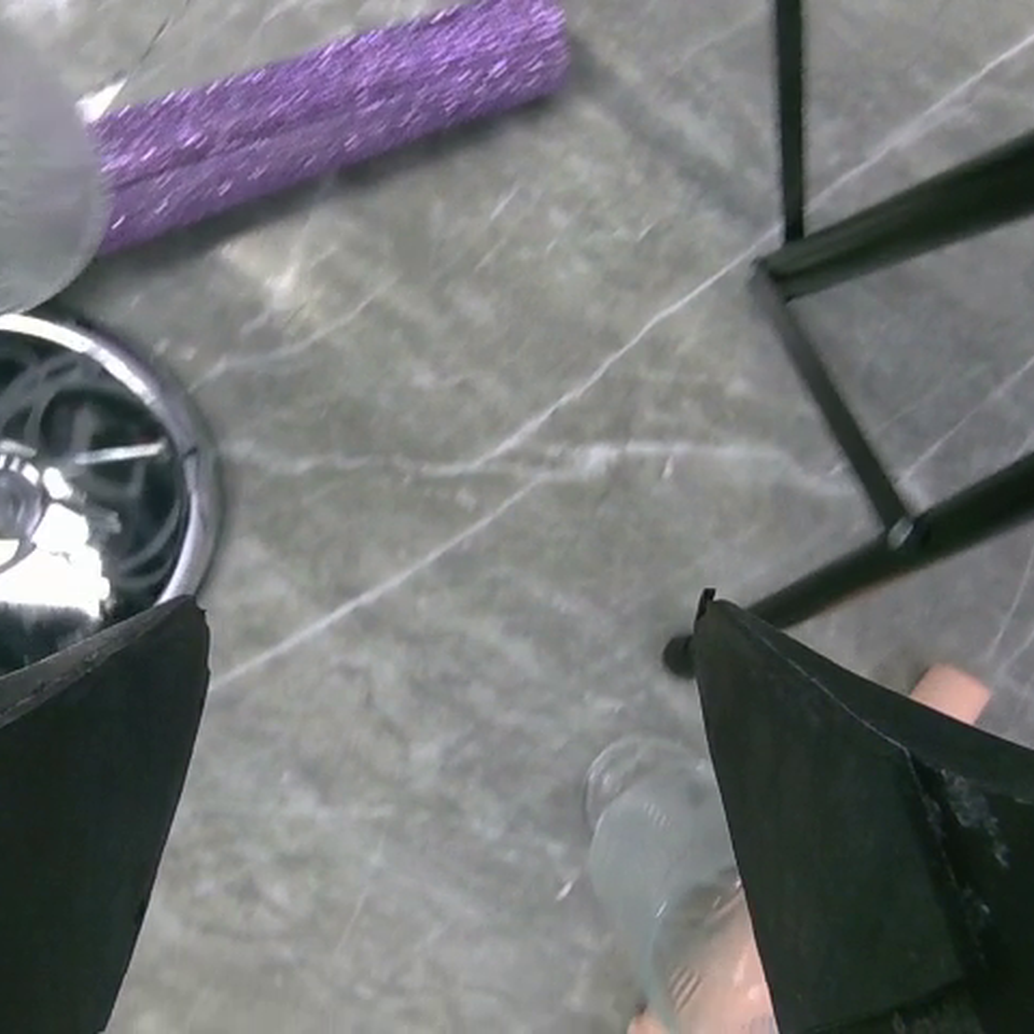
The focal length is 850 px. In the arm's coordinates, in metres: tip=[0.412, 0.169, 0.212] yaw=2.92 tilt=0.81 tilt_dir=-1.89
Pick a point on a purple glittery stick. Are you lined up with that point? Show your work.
Purple glittery stick: pixel (334, 98)
Where the gripper would land if lowered vertically: (424, 524)
Gap right in the image ≈ -0.032 m
Gap up in the image ≈ 0.154 m
Image right, in the arm's axes = (cos(yaw), sin(yaw)) = (cos(2.92), sin(2.92)) = (-0.976, 0.220)
Image up, in the arm's axes = (-sin(yaw), cos(yaw)) = (-0.220, -0.976)
Move = gap right × image right + gap up × image up = -0.032 × (-0.976, 0.220) + 0.154 × (-0.220, -0.976) = (-0.003, -0.157) m
Goal = tip + move = (0.412, 0.169) + (-0.003, -0.157) = (0.409, 0.012) m
Length of the move = √((-0.003)² + (-0.157)²) = 0.157 m
Lined up (within 0.02 m)? 0.157 ≥ 0.02, so no
